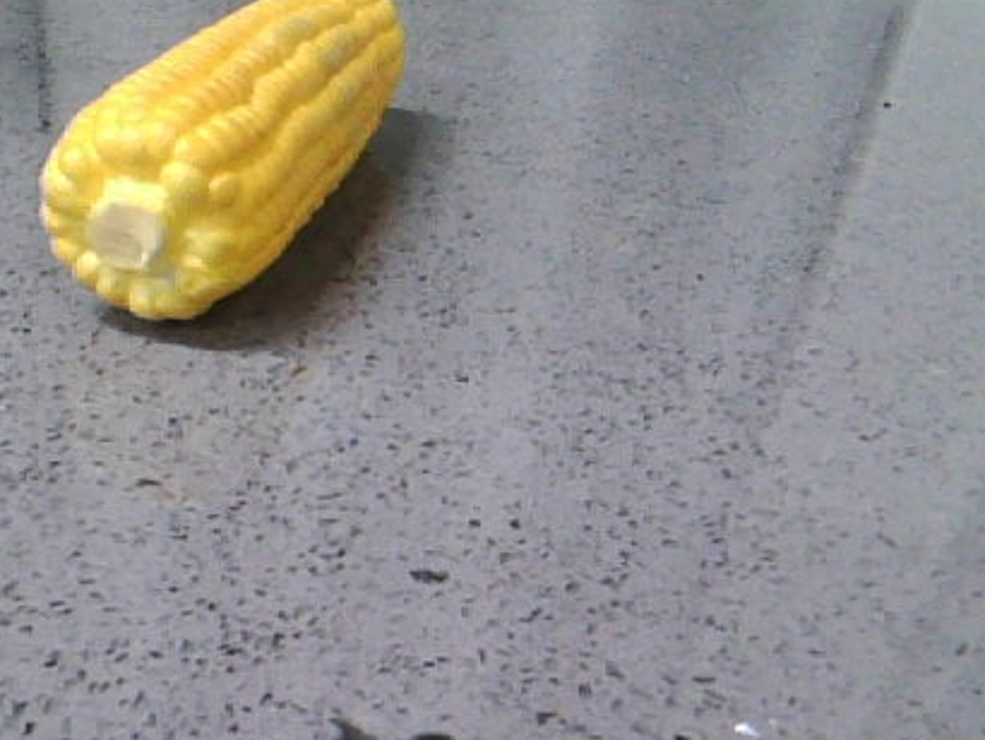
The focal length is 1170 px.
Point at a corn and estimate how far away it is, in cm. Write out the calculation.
Position in the image: (183, 176)
Edge pixels: (166, 54), (299, 227)
Size in the image = √((299 − 166)² + (227 − 54)²) = 218 px
Real size ≈ 4.5 cm
Depth = focal length × real size / size in the image = 1170 × 4.5 / 218 = 24.2 cm
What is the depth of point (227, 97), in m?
0.242
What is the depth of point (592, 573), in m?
0.206
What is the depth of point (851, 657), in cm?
19.5
